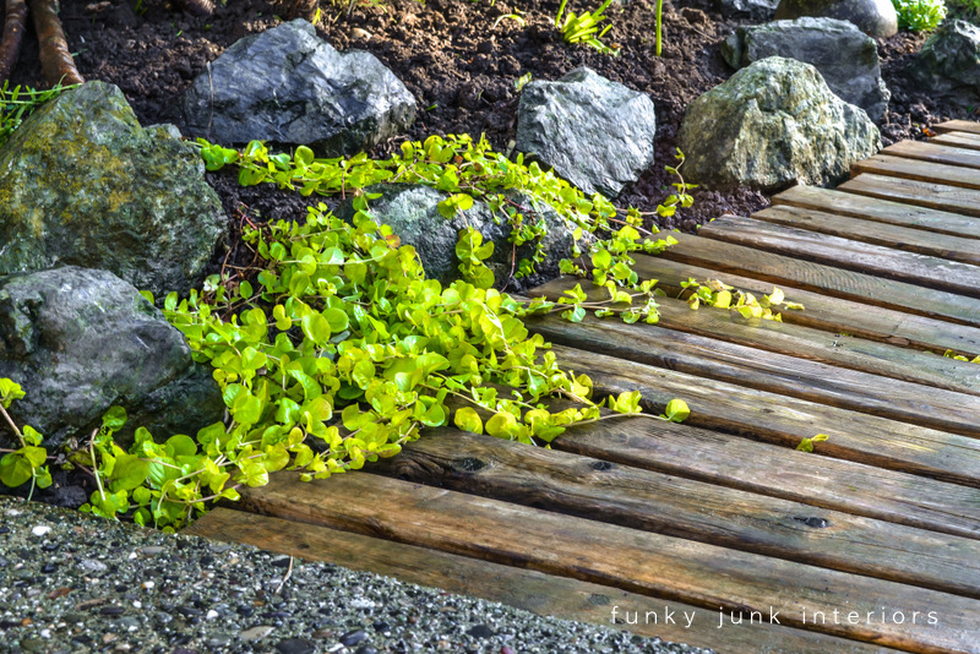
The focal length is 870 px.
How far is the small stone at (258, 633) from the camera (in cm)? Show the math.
Edges: (238, 640), (273, 627)
Real span ~ 5.4 cm
Span in the image = sqrt((273 - 238)**2 + (640 - 627)**2) = 37 px
Distance = focal length * real span / span in the image = 870 * 5.4 / 37 = 127.0 cm
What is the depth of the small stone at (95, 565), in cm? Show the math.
Edges: (79, 563), (107, 567)
Real span ~ 4.5 cm
Span in the image = sqrt((107 - 79)**2 + (567 - 563)**2) = 28 px
Distance = focal length * real span / span in the image = 870 * 4.5 / 28 = 139.8 cm
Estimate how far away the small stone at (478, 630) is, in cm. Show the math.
Edges: (467, 631), (493, 631)
Real span ~ 4.0 cm
Span in the image = 493 - 467 = 26 px
Distance = focal length * real span / span in the image = 870 * 4.0 / 26 = 133.8 cm
